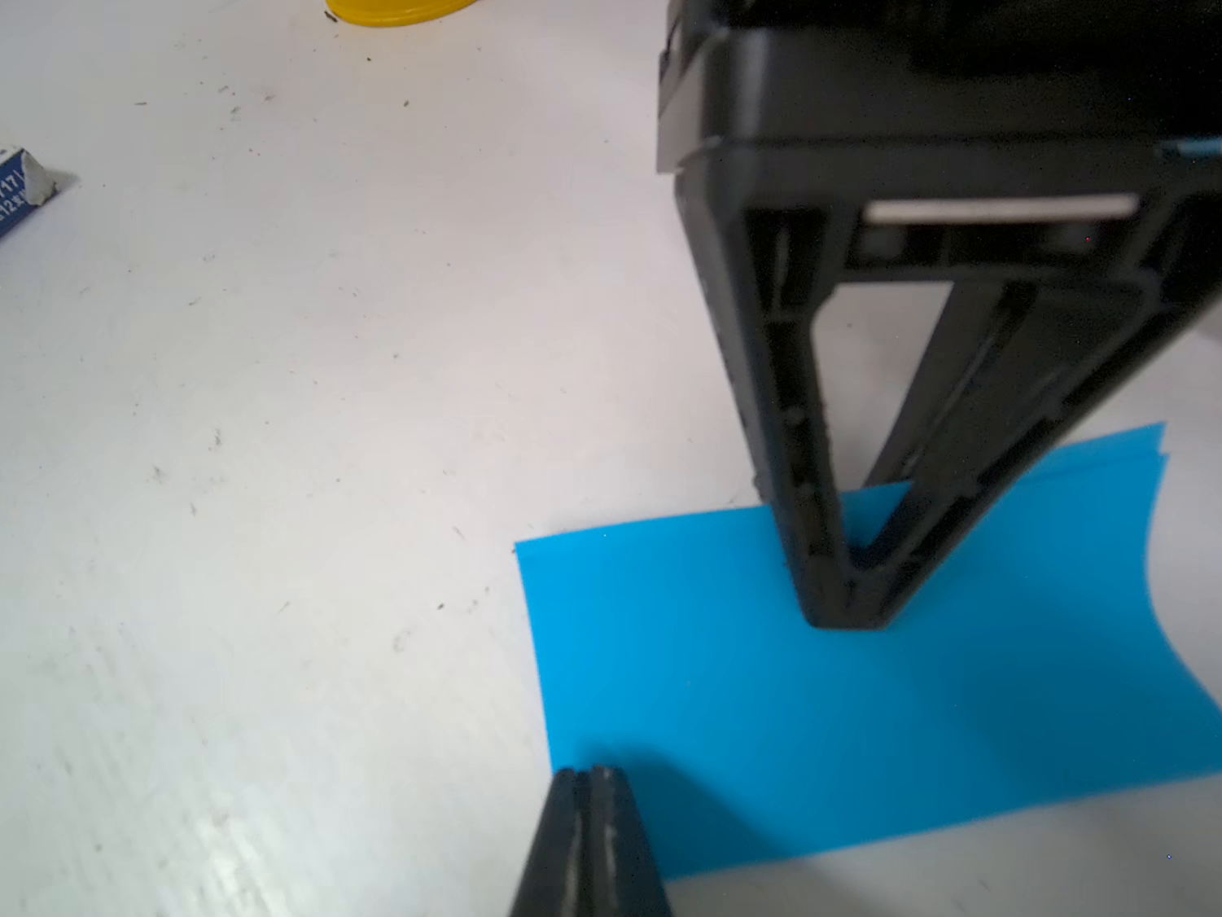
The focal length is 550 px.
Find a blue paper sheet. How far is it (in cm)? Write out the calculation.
Pixel: (793, 738)
Endpoints: (546, 719), (1151, 609)
Size in pixels = √((1151 - 546)² + (719 - 609)²) = 615 px
Real size ≈ 12.0 cm
Distance from the camera = focal length · real size / size in pixels = 550 · 12.0 / 615 = 10.7 cm
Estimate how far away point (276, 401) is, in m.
0.150
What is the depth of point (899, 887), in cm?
9.1
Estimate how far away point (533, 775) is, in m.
0.103
